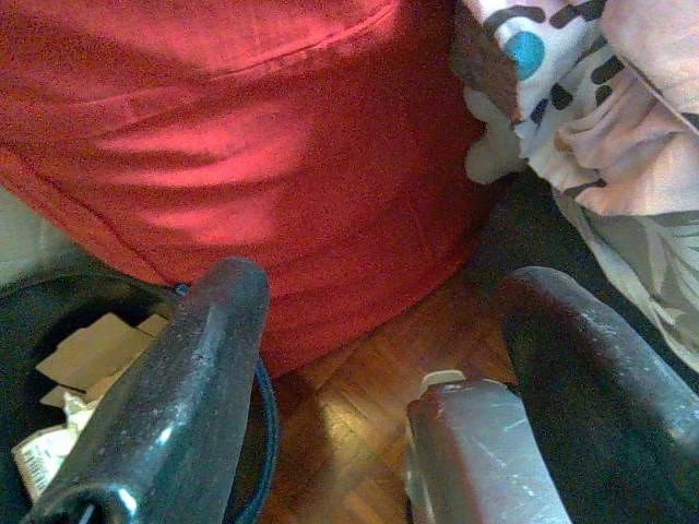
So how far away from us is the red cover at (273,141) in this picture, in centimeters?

28.8 cm

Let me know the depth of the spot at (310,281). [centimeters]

43.6 cm

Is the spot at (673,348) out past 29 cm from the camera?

yep

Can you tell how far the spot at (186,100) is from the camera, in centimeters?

21.8 cm

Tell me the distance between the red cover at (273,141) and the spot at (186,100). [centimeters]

7.7 cm

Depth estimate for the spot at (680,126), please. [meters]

0.227 m

